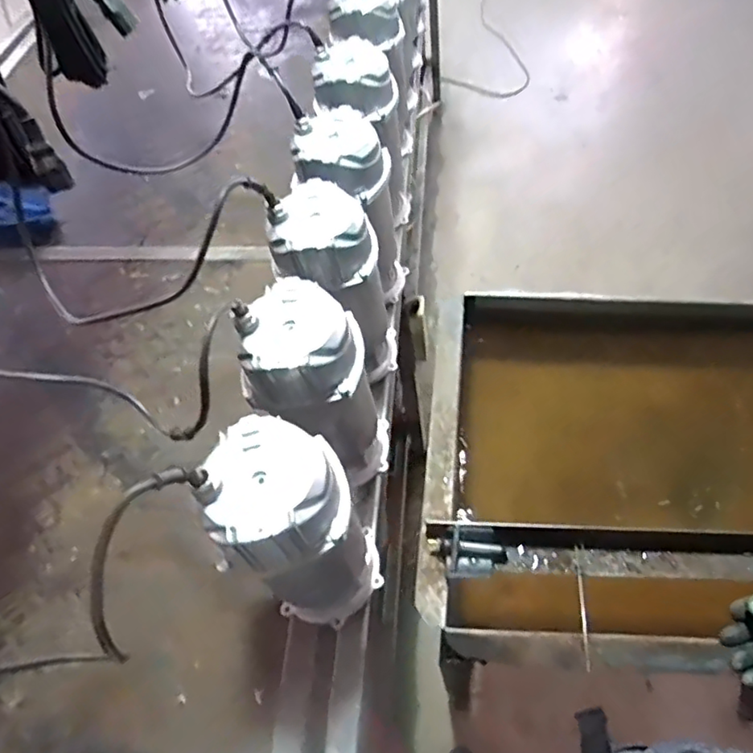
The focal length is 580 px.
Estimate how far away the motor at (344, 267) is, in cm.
81.4
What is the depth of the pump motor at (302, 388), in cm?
72.4
